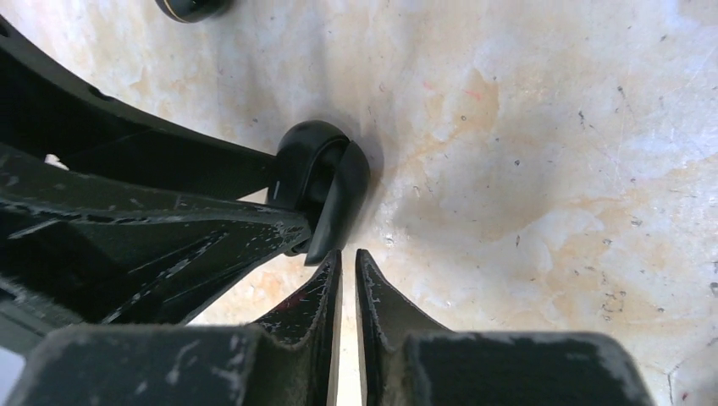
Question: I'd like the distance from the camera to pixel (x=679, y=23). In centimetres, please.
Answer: Close to 9.3 centimetres.

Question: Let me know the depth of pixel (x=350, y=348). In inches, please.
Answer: Its depth is about 8.0 inches.

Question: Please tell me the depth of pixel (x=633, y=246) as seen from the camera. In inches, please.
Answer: Around 4.5 inches.

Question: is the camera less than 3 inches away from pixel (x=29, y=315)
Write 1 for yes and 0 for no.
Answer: 0

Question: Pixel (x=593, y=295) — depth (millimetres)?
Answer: About 125 millimetres.

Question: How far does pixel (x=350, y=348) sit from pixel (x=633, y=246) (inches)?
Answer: approx 5.7 inches

